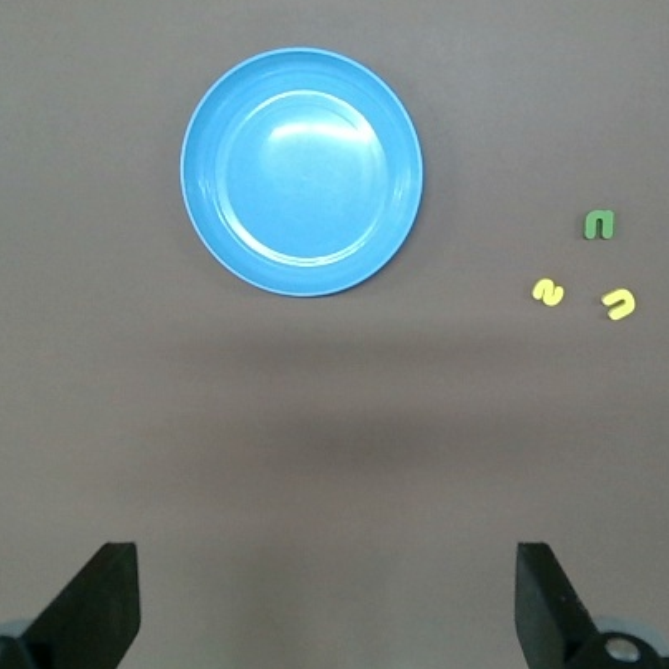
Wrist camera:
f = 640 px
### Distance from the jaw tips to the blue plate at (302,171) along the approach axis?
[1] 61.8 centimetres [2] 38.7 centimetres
2

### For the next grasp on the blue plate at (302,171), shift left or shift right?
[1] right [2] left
2

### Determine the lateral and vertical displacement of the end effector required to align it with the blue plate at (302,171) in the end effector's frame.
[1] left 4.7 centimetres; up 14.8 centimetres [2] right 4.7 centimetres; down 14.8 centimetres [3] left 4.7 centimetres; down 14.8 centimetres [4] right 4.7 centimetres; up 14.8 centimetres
1

